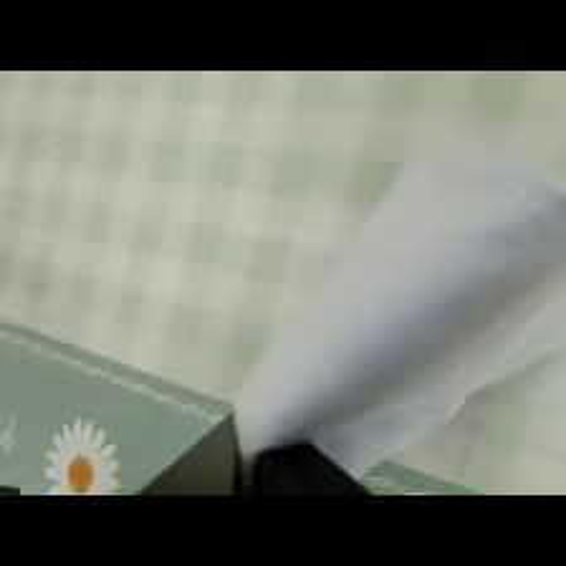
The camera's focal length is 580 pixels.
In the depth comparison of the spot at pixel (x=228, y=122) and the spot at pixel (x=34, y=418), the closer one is the spot at pixel (x=228, y=122).
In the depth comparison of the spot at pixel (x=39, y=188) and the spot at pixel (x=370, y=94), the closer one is the spot at pixel (x=370, y=94).
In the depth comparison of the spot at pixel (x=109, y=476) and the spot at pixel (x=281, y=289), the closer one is the spot at pixel (x=281, y=289).
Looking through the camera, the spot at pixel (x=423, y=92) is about 477 mm away.
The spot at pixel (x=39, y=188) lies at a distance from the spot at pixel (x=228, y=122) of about 283 mm.
